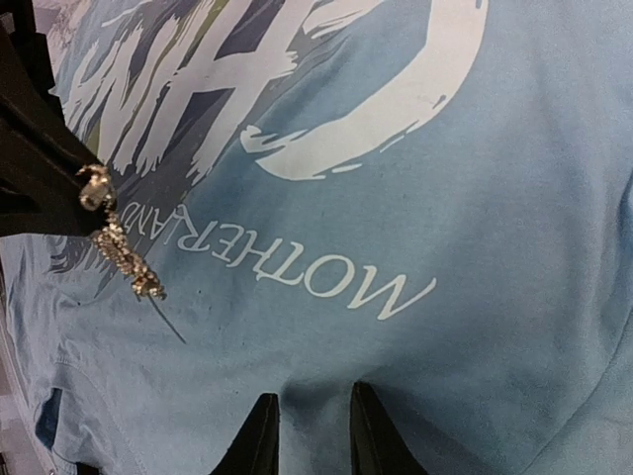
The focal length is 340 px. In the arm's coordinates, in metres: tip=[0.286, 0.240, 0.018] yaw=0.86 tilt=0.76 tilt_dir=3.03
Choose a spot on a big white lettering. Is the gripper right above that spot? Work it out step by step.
Big white lettering: at (321, 261)
Where the gripper would land: (316, 404)
Gap right in the image ≈ 0.002 m
Gap up in the image ≈ 0.045 m
Image right, in the arm's axes = (cos(yaw), sin(yaw)) = (cos(0.86), sin(0.86)) = (0.652, 0.758)
Image up, in the arm's axes = (-sin(yaw), cos(yaw)) = (-0.758, 0.652)
Move = gap right * image right + gap up * image up = 0.002 * (0.652, 0.758) + 0.045 * (-0.758, 0.652) = (-0.033, 0.031) m
Target = tip + move = (0.286, 0.240) + (-0.033, 0.031) = (0.253, 0.271) m
Distance to move = sqrt((-0.033)^2 + 0.031^2) = 0.045 m
Lined up (within 0.02 m)? 0.045 >= 0.02, so no
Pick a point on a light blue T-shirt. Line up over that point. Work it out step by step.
Light blue T-shirt: at (374, 190)
Where the gripper would land: (316, 404)
Gap right in the image ≈ 0.020 m
Gap up in the image ≈ 0.064 m
Image right, in the arm's axes = (cos(yaw), sin(yaw)) = (cos(0.86), sin(0.86)) = (0.652, 0.758)
Image up, in the arm's axes = (-sin(yaw), cos(yaw)) = (-0.758, 0.652)
Move = gap right * image right + gap up * image up = 0.020 * (0.652, 0.758) + 0.064 * (-0.758, 0.652) = (-0.035, 0.057) m
Target = tip + move = (0.286, 0.240) + (-0.035, 0.057) = (0.251, 0.297) m
Distance to move = sqrt((-0.035)^2 + 0.057^2) = 0.067 m
Lined up to begin with (within 0.02 m)? 0.067 >= 0.02, so no
